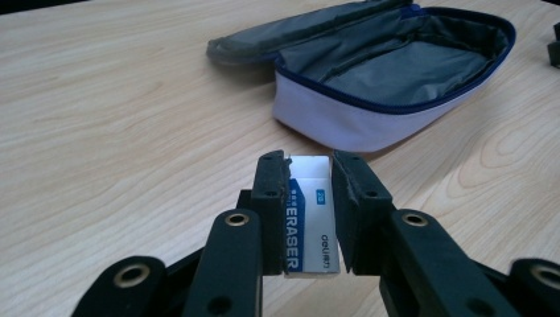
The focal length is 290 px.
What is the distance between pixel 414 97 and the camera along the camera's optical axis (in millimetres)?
221

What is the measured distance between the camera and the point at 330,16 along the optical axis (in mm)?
256

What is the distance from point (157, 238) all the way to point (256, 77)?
0.558 feet

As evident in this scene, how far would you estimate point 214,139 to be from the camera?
21.1 centimetres

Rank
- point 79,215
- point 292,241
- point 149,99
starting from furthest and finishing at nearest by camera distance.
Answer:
point 149,99 > point 79,215 > point 292,241

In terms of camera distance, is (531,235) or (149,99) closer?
(531,235)

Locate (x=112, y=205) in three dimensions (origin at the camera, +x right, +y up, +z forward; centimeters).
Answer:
(-10.0, -2.8, 17.1)

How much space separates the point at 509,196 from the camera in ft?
0.61

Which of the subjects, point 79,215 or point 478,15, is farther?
point 478,15

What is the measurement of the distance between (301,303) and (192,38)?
0.956ft

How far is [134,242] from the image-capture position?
6.13 inches

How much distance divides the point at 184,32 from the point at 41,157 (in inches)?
8.04

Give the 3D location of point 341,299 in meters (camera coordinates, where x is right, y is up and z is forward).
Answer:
(0.030, -0.068, 0.139)

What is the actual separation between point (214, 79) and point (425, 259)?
0.24m

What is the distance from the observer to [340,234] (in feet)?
0.29

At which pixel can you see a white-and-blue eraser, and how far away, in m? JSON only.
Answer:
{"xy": [312, 218], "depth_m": 0.094}

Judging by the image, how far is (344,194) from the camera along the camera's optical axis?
87 millimetres

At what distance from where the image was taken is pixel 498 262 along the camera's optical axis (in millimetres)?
155
